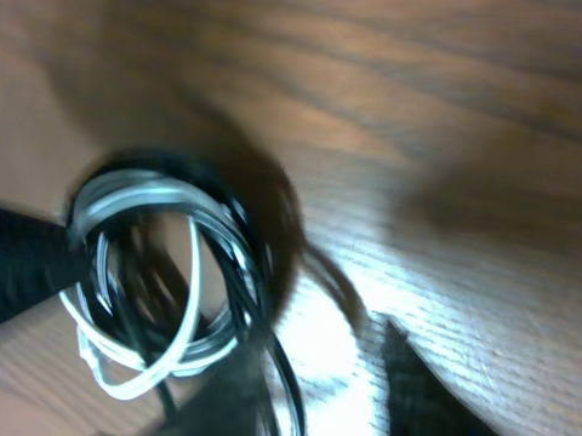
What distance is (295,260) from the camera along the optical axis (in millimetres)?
146

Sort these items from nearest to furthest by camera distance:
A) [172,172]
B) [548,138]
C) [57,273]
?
1. [548,138]
2. [57,273]
3. [172,172]

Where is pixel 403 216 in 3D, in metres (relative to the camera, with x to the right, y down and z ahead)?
(0.036, -0.001, 0.126)

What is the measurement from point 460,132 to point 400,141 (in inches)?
0.70

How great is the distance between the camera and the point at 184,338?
0.160 meters

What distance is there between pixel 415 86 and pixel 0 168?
0.227 m

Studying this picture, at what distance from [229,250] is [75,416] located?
0.154 m

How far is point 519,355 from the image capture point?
0.114 metres

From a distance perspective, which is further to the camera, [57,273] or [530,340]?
[57,273]

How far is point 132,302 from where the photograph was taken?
0.607 feet

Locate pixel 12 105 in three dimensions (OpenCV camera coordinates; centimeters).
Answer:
(-14.7, -5.9, 21.5)

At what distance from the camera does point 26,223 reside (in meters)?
0.137

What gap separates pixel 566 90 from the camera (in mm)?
101

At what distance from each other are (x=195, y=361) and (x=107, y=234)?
67 mm

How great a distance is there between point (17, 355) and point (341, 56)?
0.251 meters

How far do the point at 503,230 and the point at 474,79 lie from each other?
0.045 meters

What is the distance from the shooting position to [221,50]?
150mm

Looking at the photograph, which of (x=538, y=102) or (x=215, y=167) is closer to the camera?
(x=538, y=102)

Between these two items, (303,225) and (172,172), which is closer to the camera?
(303,225)

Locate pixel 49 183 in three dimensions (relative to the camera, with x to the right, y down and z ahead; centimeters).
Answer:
(-12.4, -1.8, 20.8)

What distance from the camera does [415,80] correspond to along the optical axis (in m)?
0.119

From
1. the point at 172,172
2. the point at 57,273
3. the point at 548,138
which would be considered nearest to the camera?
the point at 548,138

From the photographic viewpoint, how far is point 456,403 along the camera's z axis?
0.124 metres
